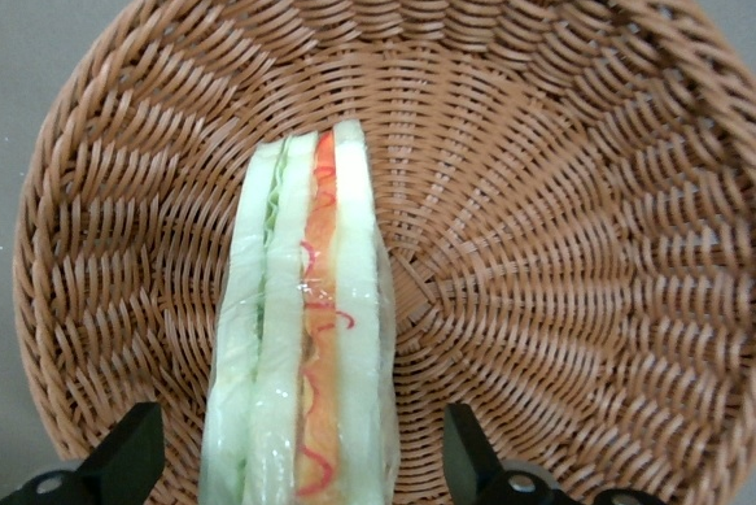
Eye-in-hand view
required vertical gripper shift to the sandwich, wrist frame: up: 2.7 centimetres
